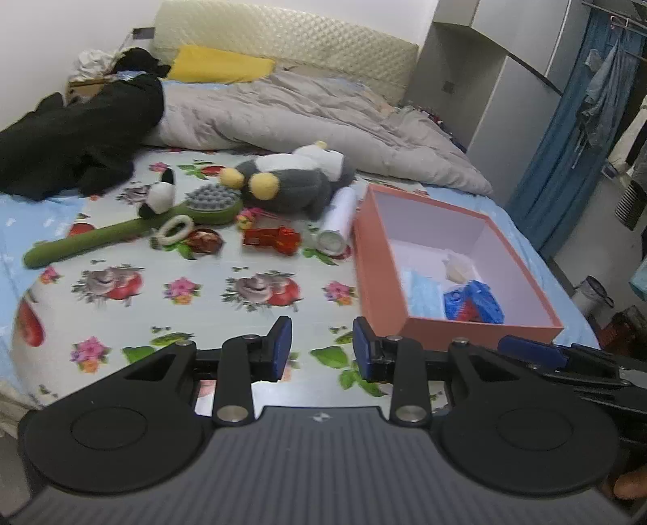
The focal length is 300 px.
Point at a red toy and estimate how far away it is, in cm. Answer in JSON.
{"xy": [284, 239], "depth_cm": 52.1}
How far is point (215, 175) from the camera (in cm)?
68.2
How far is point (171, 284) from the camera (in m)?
0.423
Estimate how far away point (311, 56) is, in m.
1.723
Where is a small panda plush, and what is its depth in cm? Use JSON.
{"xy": [160, 199], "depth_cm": 46.6}
